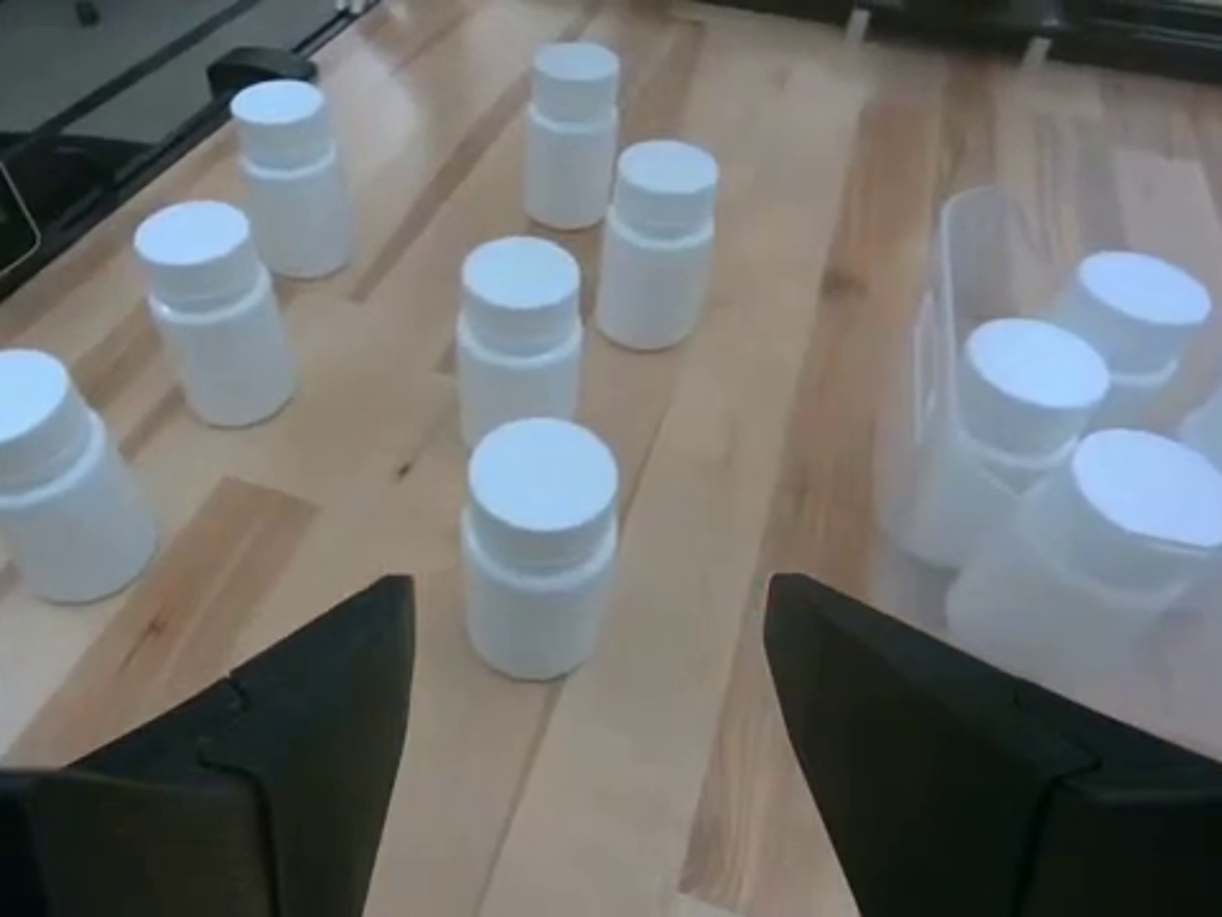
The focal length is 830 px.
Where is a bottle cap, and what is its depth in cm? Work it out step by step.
Pixel: (543, 472)
Opposite edges: (542, 419), (542, 566)
Span in pixels = 566 - 419 = 147 px
Physical span ≈ 3.7 cm
Depth = focal length × physical span / span in pixels = 830 × 3.7 / 147 = 20.9 cm
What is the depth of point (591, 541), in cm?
19.5
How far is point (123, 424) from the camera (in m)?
0.300
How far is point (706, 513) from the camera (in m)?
0.278
